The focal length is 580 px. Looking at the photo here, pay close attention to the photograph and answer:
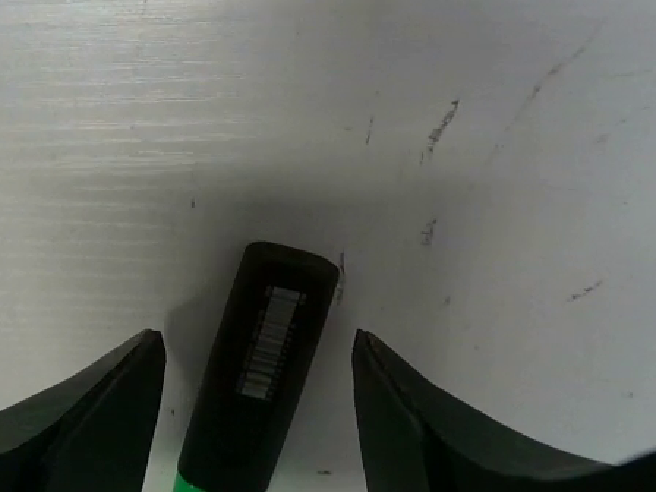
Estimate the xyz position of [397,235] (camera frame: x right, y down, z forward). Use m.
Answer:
(0.017, -0.003, 0.147)

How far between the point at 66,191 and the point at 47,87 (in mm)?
25

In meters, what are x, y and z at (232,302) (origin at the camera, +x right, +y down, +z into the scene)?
(-0.024, 0.014, 0.143)

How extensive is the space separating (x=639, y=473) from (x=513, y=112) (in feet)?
0.358

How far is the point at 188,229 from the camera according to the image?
5.61 inches

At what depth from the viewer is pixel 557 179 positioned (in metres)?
0.143

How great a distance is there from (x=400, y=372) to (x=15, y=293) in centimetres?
10.5

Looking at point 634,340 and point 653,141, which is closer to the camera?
point 653,141

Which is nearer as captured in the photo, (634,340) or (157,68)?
(157,68)

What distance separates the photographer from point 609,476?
0.042 m

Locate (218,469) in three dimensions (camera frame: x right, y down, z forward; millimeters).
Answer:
(-31, 63, 155)

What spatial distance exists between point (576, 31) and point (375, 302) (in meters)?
0.077

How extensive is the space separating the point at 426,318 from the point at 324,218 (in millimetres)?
41

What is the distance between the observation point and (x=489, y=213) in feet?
0.478

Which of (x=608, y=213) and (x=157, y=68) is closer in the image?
(x=157, y=68)

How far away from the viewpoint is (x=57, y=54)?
124mm

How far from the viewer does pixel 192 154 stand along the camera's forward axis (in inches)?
5.32

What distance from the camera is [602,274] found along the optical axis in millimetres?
155

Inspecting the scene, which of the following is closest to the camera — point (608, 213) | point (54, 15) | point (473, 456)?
point (473, 456)

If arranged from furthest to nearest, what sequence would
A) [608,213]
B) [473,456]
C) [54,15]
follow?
[608,213], [54,15], [473,456]

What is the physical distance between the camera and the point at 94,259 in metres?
0.144

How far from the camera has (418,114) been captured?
13.5cm

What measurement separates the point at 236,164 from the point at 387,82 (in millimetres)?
39
